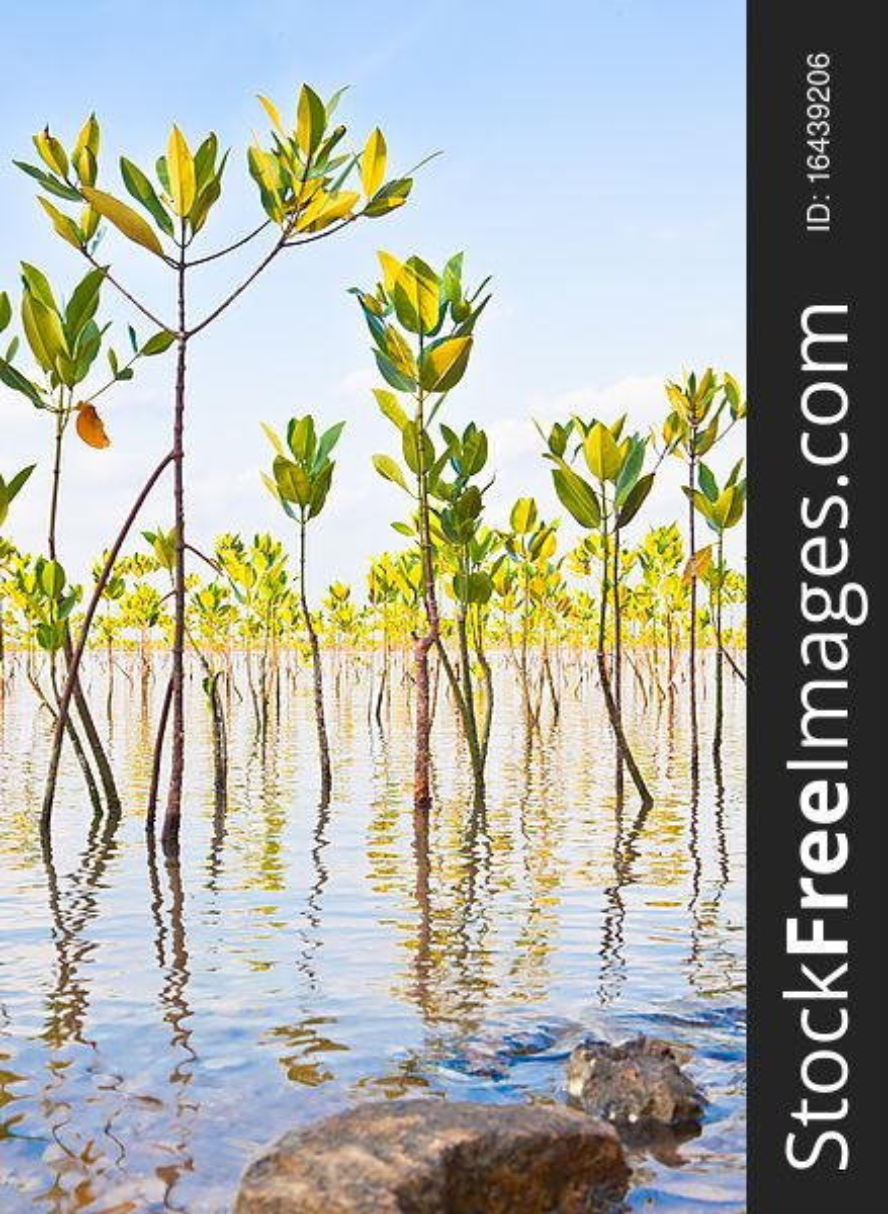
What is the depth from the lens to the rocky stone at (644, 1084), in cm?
276.2
